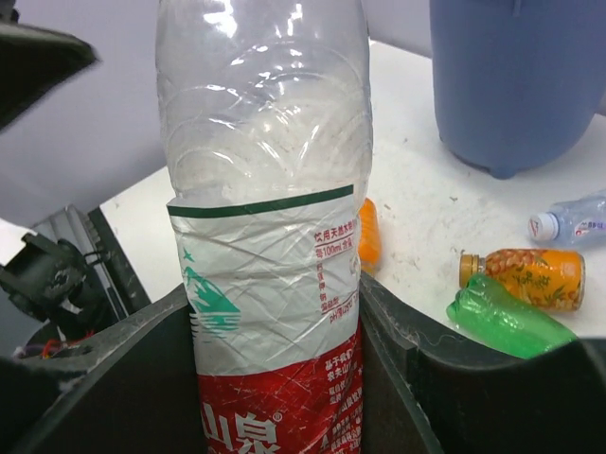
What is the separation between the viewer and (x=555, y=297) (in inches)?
16.33

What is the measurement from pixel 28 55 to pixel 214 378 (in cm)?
16.0

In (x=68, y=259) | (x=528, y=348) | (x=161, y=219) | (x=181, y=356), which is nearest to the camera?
(x=181, y=356)

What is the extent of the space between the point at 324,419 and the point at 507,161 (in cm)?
56.1

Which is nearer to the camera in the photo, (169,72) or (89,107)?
(169,72)

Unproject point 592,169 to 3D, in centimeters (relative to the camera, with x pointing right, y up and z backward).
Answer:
(39.5, 7.8, -56.5)

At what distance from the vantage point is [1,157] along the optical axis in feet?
2.132

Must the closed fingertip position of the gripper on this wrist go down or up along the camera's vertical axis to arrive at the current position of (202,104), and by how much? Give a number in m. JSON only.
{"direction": "up", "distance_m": 0.043}

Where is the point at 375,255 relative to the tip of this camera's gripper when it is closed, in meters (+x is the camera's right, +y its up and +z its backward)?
(0.095, -0.017, -0.356)

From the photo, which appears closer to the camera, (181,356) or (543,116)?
(181,356)

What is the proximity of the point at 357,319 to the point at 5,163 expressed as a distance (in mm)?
764

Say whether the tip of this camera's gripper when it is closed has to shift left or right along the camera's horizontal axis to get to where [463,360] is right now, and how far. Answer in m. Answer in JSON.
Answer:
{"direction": "right", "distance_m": 0.034}

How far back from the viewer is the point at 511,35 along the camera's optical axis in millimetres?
426

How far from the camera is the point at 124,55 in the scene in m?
0.678

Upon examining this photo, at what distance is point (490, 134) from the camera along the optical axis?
540 mm

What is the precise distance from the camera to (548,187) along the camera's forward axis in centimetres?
56.0

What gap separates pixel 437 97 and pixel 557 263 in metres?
0.293

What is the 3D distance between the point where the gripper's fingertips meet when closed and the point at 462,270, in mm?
364

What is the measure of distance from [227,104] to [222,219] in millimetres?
24

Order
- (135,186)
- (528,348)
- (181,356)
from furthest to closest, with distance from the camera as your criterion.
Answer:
(135,186)
(528,348)
(181,356)

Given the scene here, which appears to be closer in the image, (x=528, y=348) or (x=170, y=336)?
(x=170, y=336)

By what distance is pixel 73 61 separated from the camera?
17.1 centimetres

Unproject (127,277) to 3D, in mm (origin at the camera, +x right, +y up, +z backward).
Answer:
(-266, -76, -613)

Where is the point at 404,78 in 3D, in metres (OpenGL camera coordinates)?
(0.201, 0.295, -0.816)

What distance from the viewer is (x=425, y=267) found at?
517 mm

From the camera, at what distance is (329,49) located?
0.088 metres

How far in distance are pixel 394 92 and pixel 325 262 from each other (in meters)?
0.772
